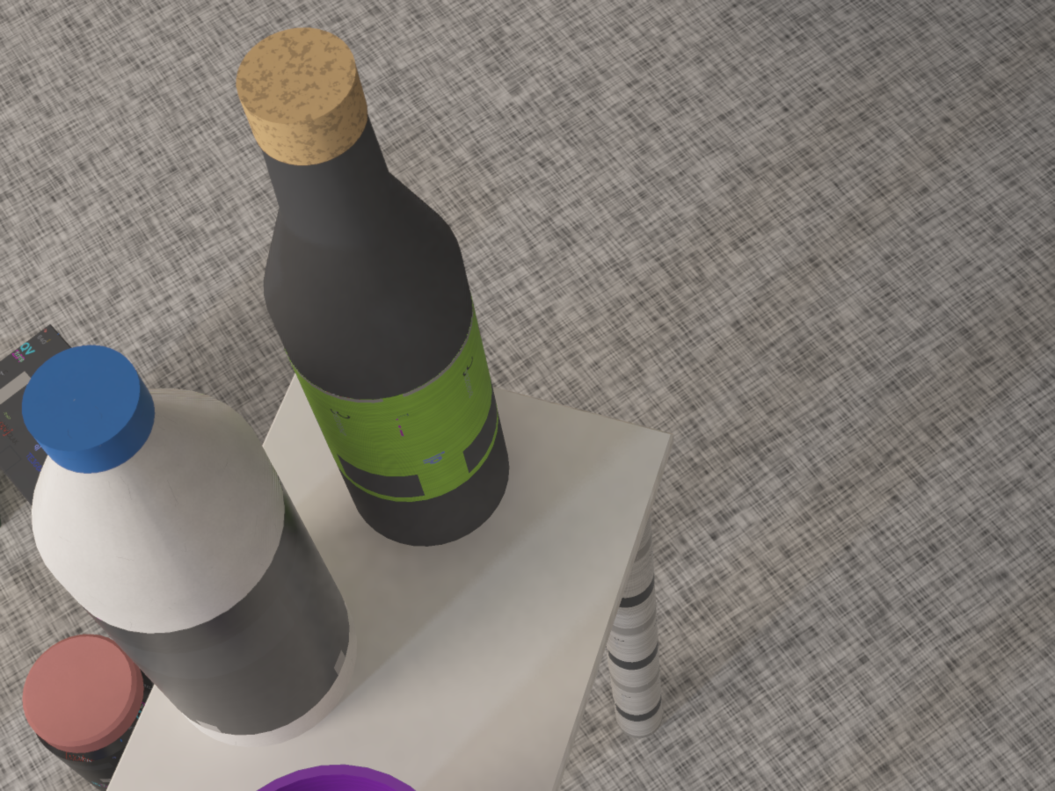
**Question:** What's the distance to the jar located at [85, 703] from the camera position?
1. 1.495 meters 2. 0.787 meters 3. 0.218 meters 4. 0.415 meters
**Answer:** 2

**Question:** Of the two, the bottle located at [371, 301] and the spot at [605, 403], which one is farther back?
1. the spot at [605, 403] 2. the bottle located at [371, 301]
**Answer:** 1

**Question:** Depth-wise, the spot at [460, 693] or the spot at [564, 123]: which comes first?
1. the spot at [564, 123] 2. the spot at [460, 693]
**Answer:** 2

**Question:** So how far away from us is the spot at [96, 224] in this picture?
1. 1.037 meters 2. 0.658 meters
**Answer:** 1

